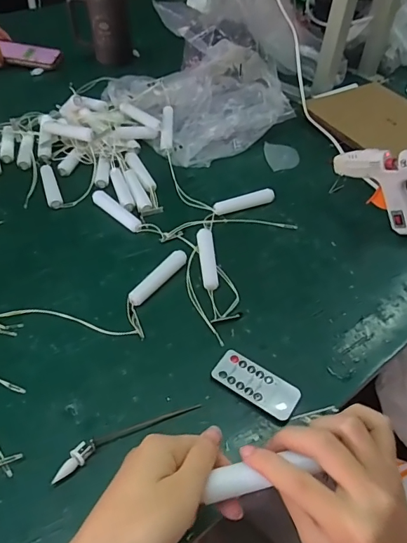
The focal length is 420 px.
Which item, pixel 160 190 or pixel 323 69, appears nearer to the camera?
pixel 160 190

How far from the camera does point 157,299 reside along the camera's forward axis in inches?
19.01

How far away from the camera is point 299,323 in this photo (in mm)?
470

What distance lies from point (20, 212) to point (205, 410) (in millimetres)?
376

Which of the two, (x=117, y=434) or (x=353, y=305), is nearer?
(x=117, y=434)

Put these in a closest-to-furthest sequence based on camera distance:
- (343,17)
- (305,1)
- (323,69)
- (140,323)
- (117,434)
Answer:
(117,434) < (140,323) < (343,17) < (323,69) < (305,1)

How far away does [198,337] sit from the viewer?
0.449 metres

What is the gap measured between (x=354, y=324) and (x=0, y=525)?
39.0cm

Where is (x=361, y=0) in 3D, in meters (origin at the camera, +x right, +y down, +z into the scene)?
(0.363, -0.622, 0.968)

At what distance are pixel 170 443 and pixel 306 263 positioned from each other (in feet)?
1.058

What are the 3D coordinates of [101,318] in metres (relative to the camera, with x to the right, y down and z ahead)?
(-0.113, 0.052, 0.465)

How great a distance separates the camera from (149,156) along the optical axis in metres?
0.669

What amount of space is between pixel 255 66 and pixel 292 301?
1.508 feet

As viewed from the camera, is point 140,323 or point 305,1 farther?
point 305,1

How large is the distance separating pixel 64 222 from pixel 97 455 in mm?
320

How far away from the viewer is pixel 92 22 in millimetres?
875

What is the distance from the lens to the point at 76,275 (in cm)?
51.3

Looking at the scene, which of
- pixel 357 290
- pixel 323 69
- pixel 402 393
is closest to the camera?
pixel 357 290

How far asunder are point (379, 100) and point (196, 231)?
45.6 centimetres

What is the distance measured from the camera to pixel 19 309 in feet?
1.547

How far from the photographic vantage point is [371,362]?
1.458 ft

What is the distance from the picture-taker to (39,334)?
1.478 feet

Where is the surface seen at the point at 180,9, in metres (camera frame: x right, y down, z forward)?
(-0.039, -0.448, 0.721)
